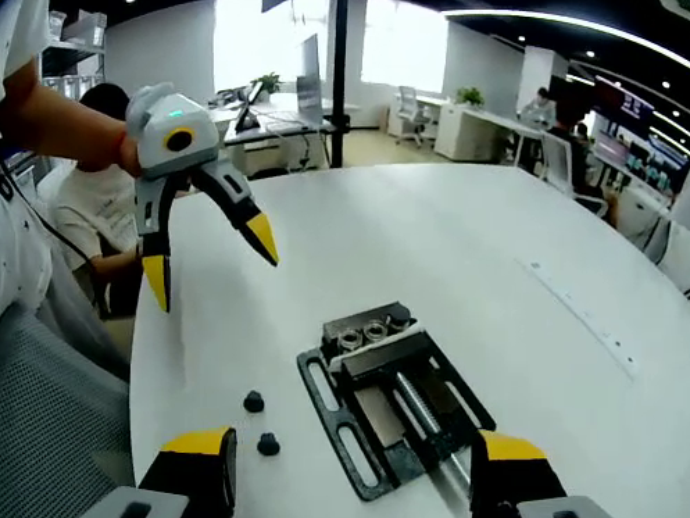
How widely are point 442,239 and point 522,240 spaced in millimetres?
186

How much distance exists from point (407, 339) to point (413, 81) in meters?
5.161

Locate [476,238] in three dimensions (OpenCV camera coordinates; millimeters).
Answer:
(235, -42, 489)

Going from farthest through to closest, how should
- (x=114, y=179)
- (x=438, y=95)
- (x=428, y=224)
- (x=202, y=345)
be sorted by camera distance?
(x=438, y=95) → (x=114, y=179) → (x=428, y=224) → (x=202, y=345)

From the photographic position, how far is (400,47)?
12.653 ft

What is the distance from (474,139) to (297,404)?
155.06 inches

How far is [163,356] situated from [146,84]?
4722 mm

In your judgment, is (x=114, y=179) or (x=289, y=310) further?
(x=114, y=179)

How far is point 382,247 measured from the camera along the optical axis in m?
0.443

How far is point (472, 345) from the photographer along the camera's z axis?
29.6 cm

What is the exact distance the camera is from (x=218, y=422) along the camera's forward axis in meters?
0.211

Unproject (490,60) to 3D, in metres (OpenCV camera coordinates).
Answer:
(2.694, -3.845, 4.120)

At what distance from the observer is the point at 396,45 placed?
3.816 m

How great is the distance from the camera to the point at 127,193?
0.767m

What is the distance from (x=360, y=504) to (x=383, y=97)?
507.6 centimetres

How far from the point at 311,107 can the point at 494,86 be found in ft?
18.194

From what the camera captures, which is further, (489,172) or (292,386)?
(489,172)

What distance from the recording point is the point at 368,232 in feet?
1.561

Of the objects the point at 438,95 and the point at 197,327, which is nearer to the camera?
the point at 197,327

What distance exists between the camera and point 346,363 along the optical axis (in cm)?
22.5

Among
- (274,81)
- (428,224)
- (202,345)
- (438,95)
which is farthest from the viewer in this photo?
(438,95)

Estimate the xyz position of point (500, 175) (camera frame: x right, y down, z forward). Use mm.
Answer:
(502, -284, 839)

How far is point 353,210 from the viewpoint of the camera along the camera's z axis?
54.0 cm
